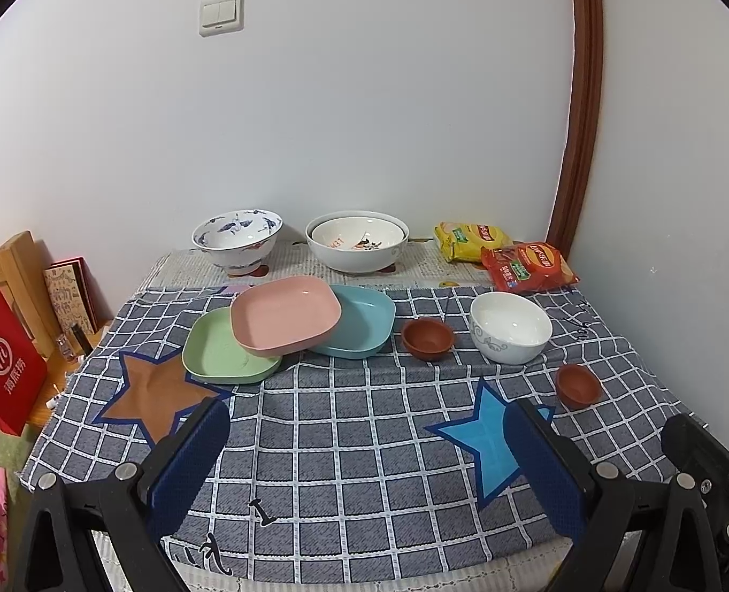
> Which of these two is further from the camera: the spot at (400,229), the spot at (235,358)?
That would be the spot at (400,229).
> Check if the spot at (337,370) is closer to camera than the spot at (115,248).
yes
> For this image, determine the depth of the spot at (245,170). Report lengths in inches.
The spot at (245,170) sits about 24.7 inches away.
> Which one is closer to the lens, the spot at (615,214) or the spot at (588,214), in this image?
The spot at (615,214) is closer.
